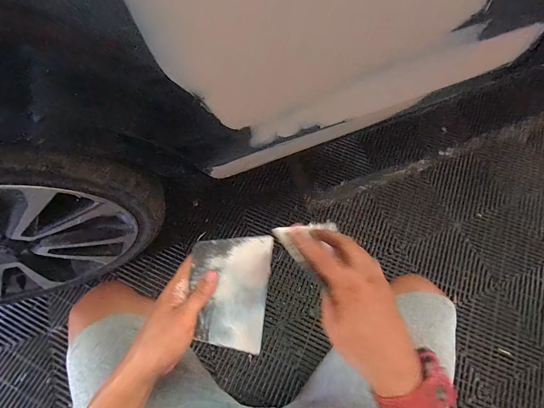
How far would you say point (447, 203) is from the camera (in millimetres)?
959

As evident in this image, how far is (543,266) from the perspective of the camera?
869mm

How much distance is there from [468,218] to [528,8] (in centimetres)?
56.9

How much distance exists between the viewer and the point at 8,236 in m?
0.559

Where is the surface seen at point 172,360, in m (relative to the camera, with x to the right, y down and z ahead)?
(-0.110, 0.173, 0.329)

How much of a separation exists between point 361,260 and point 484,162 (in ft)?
3.110

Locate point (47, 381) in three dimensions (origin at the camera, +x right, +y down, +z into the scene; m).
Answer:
(-0.579, 0.457, 0.768)

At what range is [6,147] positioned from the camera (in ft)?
1.314

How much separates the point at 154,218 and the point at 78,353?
29.4 cm

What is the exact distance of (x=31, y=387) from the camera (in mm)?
768

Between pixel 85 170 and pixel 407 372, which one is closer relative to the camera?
pixel 407 372

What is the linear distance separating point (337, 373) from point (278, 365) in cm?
32.5

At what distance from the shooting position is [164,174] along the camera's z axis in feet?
1.954

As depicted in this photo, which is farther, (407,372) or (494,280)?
(494,280)

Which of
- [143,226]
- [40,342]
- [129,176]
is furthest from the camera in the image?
[40,342]

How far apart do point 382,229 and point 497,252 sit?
1.111ft

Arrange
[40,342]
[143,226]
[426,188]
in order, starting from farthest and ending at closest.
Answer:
1. [426,188]
2. [40,342]
3. [143,226]

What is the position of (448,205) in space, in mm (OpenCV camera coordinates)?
(563, 5, 953)

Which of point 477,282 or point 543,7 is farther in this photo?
point 477,282

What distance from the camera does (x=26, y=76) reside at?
1.240ft

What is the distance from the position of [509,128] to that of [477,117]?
0.496 ft

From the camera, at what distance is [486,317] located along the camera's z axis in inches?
32.56

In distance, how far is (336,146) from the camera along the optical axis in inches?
39.56
